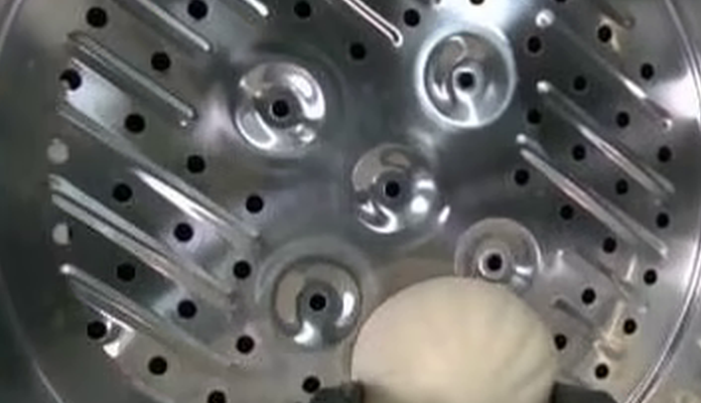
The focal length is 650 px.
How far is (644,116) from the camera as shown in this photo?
0.264 m

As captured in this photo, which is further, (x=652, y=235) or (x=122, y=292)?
(x=652, y=235)

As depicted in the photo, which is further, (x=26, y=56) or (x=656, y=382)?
(x=656, y=382)

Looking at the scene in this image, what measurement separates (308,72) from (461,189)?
0.073m

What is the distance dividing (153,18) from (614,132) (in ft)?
0.597

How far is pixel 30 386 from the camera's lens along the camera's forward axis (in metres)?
0.223

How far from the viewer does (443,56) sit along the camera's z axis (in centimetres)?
25.1

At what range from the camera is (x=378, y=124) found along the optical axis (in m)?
0.250

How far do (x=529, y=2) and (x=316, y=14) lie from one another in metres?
0.084

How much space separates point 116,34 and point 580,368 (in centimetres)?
22.1

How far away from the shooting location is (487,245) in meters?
0.259

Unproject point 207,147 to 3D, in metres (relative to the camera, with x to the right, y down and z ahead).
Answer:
(-0.050, -0.019, 0.243)

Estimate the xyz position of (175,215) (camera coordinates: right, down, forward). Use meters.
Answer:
(-0.062, 0.005, 0.243)

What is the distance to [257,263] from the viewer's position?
247mm

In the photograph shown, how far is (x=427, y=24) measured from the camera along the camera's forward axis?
25.0 centimetres

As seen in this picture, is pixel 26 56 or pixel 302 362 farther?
pixel 302 362

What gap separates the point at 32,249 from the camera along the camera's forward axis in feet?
0.769
